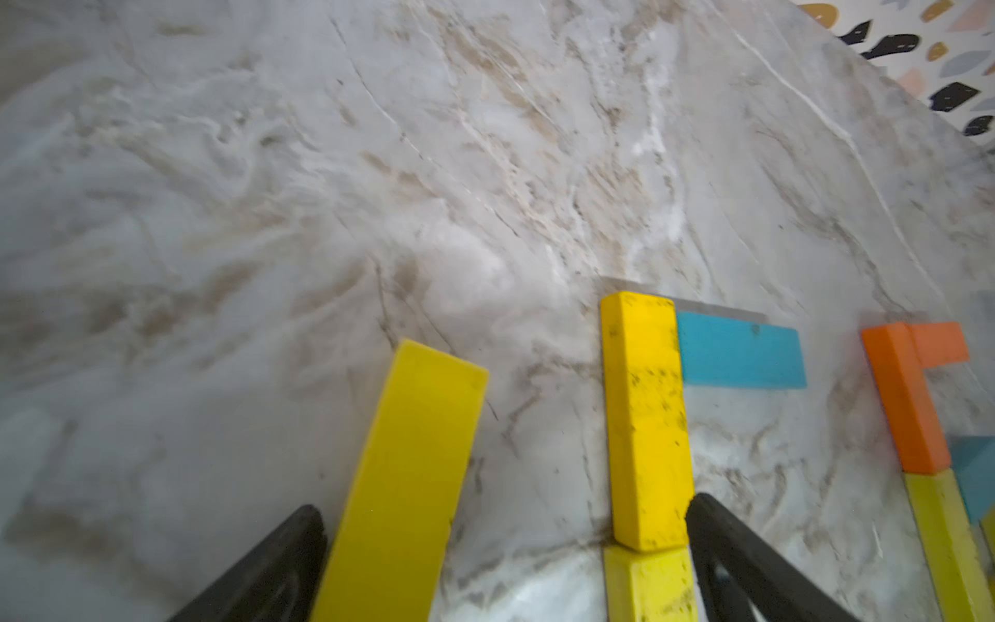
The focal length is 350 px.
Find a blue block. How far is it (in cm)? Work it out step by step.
Position in the image: (739, 351)
Edge pixels: (739, 387), (743, 321)
Size in pixels = √((743 − 739)² + (387 − 321)²) = 66 px
True size ≈ 3.1 cm
Distance from the camera = focal length × true size / size in pixels = 350 × 3.1 / 66 = 16.4 cm
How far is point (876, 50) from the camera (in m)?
0.383
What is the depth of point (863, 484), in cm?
20.8
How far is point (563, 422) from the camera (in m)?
0.136
